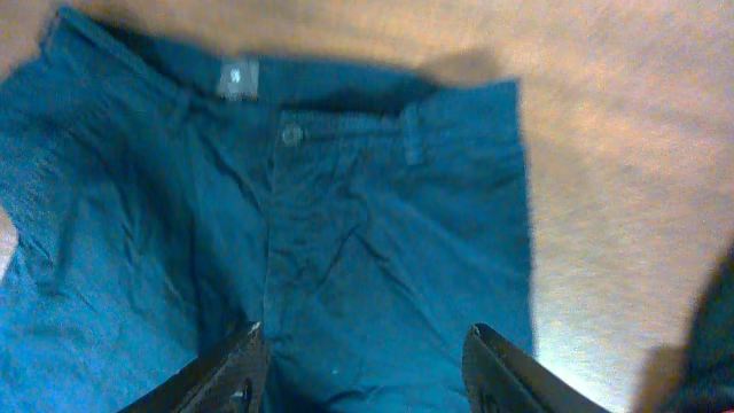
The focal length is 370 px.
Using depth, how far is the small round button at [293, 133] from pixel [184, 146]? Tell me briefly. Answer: The small round button at [293, 133] and pixel [184, 146] sit about 10.3 cm from each other.
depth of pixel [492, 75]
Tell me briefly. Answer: Measured from the camera, pixel [492, 75] is 29.6 cm away.
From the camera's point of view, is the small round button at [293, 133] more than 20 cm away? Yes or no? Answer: yes
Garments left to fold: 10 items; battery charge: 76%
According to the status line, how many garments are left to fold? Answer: 10 items
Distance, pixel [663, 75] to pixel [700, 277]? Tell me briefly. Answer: The real-world distance between pixel [663, 75] and pixel [700, 277] is approximately 15.2 cm.
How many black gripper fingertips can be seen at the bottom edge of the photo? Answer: Two
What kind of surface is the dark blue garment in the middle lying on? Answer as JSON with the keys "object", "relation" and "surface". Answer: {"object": "dark blue garment", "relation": "on", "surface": "brown wood-like surface"}
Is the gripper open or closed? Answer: Open
